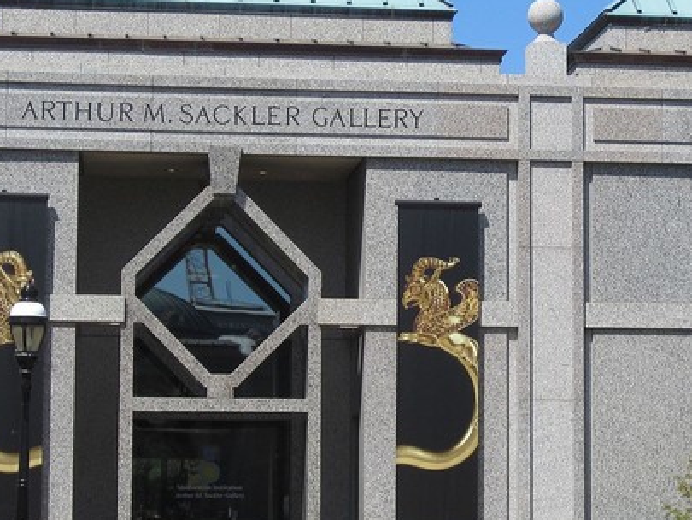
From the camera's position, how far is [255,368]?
31.2m

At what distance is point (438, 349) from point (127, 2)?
787 cm

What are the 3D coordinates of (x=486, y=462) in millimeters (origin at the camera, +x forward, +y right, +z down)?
(30946, 2274, 3287)

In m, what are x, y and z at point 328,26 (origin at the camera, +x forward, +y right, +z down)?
(32.58, -0.29, -3.97)

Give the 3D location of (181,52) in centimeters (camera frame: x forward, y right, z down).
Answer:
(3150, -269, -341)

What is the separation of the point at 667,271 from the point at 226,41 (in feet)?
26.9

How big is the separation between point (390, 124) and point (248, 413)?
5.27 meters

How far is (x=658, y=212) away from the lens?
31.6m

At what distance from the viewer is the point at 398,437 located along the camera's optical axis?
3075 cm

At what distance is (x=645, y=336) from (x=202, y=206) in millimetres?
7560

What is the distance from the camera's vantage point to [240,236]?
31975 millimetres

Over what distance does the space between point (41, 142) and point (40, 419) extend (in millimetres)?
4434

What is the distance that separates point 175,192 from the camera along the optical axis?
33.7 metres

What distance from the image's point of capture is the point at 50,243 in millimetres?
30697

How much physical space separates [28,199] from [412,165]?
20.5 feet

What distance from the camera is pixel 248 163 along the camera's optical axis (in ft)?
106

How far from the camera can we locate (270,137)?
31.3 meters

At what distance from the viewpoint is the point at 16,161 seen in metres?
30.8
